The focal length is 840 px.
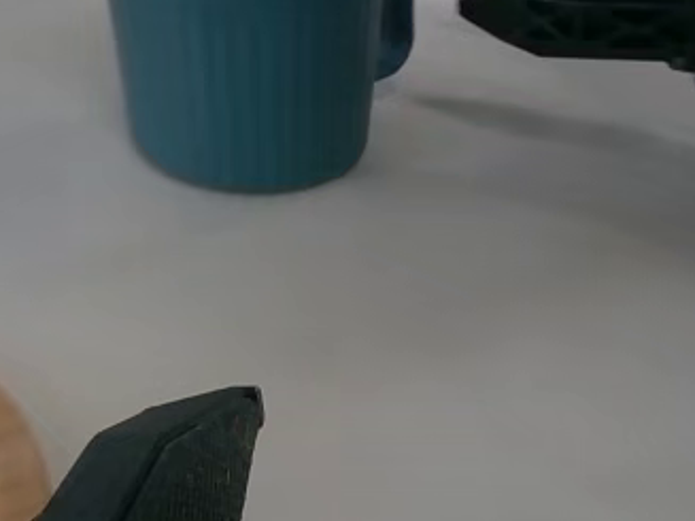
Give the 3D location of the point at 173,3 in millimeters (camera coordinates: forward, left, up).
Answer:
(231, 43, 65)

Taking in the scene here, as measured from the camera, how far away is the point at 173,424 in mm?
83

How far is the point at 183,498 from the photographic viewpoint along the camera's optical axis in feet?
0.261

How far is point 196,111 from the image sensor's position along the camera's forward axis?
0.249 m

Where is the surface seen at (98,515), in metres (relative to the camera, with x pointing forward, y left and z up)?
(0.069, 0.020, -0.021)

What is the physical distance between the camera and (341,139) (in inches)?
10.54

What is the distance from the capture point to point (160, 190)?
0.272m

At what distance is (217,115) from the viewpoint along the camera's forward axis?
24.9cm

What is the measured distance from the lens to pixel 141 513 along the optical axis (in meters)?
0.071

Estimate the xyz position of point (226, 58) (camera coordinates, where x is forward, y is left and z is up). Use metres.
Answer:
(0.237, 0.031, 0.053)

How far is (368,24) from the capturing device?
0.251 meters

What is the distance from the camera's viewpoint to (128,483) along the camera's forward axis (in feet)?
0.239
